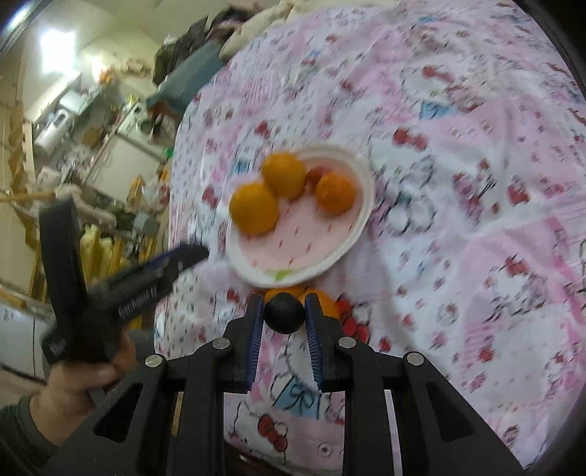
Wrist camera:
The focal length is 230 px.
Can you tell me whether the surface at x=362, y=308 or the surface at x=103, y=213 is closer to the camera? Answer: the surface at x=362, y=308
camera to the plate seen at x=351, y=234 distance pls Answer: 207 mm
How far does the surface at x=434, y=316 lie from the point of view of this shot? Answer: 145 mm
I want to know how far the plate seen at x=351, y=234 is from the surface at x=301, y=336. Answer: 115 mm
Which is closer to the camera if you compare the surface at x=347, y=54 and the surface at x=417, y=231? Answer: the surface at x=417, y=231
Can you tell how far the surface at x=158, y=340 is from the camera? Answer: 343 mm
